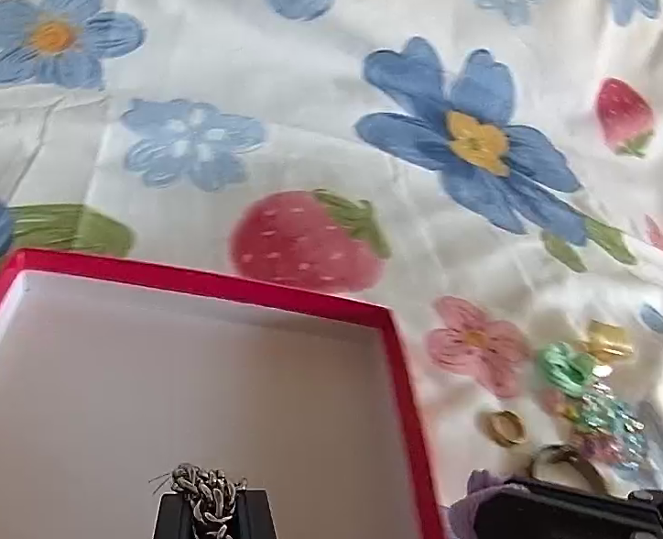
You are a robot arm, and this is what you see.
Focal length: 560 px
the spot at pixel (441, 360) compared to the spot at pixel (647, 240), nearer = spot at pixel (441, 360)
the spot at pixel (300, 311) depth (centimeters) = 32
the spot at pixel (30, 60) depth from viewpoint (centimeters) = 40
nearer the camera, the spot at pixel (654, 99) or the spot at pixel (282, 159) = spot at pixel (282, 159)
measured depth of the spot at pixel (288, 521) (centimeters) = 22
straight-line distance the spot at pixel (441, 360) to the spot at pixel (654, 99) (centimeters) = 62
